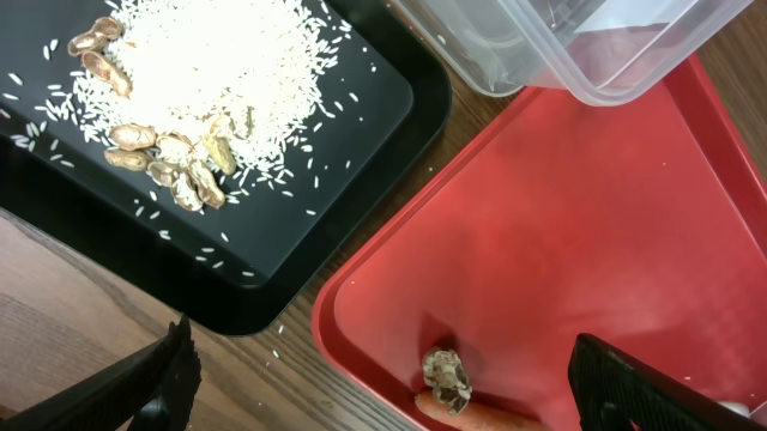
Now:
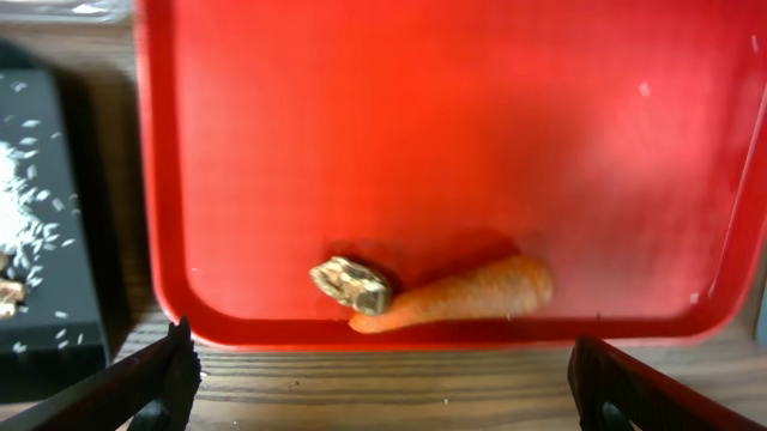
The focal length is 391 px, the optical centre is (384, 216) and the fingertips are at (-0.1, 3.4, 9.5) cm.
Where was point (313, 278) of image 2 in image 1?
[431, 356]
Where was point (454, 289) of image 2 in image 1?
[505, 425]
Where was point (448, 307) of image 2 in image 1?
out of view
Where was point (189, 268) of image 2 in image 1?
[349, 279]
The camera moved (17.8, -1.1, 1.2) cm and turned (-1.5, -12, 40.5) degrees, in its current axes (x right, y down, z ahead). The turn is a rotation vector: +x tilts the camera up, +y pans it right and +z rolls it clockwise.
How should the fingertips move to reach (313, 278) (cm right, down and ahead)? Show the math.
In image 1: (431, 356)
Lens distortion: small
Without the rotation = (431, 356) rotated by (1.5, 12, -40.5) degrees = (594, 258)
Shift in x = 594 - 313 = 281 px
Pixels from centre = 594 - 384 = 210 px
Depth = (focal length · move right - pixels from centre · move ahead) / shift = (391 · 17.8 - 210 · 1.2) / 281 = (6959.8 - 252) / 281 = 6707.8 / 281 = 23.9 cm
Right of the camera = (x - centre x) · depth / focal length = (313 - 384) · 23.9 / 391 = -4.3 cm
Down from the camera = (y - centre y) · depth / focal length = (278 - 216) · 23.9 / 391 = 3.8 cm
From the fingertips = (right, down, depth) - fingertips = (-4.3, 3.8, 23.9) - (-0.1, 3.4, 9.5) = (-4.2, 0.4, 14.4) cm
Is that point where the fingertips would close? no
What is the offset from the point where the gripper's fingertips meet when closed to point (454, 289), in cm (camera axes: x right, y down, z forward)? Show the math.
In image 1: (505, 425)
Lens distortion: small
Without the rotation = (505, 425) rotated by (1.5, 12, -40.5) degrees = (716, 266)
Shift in x = 716 - 454 = 262 px
Pixels from centre = 716 - 384 = 332 px
Depth = (focal length · move right - pixels from centre · move ahead) / shift = (391 · 17.8 - 332 · 1.2) / 262 = (6959.8 - 398.4) / 262 = 6561.4 / 262 = 25.0 cm
Right of the camera = (x - centre x) · depth / focal length = (454 - 384) · 25.0 / 391 = 4.5 cm
Down from the camera = (y - centre y) · depth / focal length = (289 - 216) · 25.0 / 391 = 4.7 cm
From the fingertips = (right, down, depth) - fingertips = (4.5, 4.7, 25.0) - (-0.1, 3.4, 9.5) = (4.6, 1.3, 15.5) cm
Is that point where the fingertips would close? no
